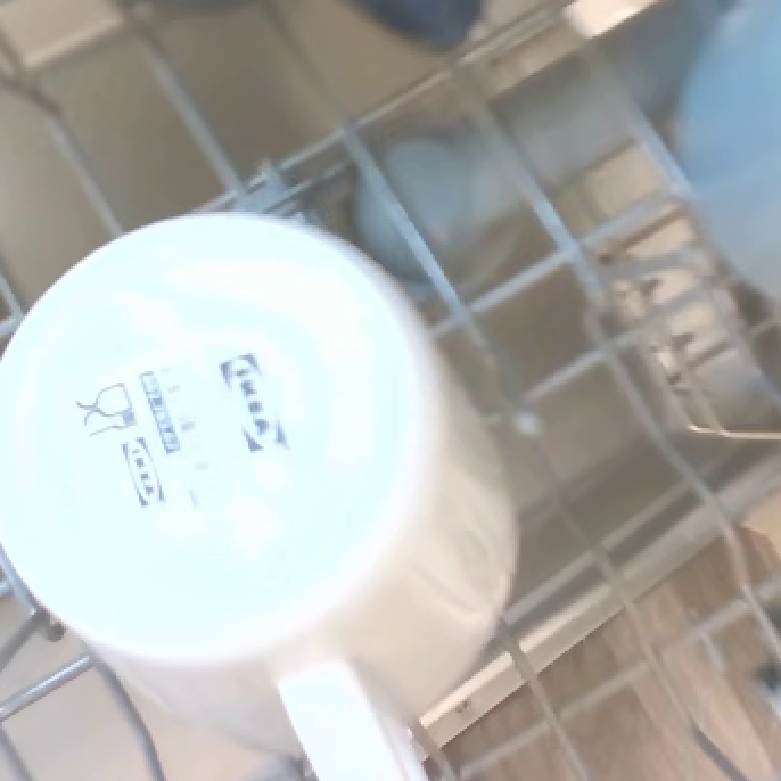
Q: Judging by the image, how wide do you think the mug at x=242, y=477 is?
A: 11.5 cm or so.
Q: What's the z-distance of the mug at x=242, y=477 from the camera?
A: I'd say 24.3 cm.
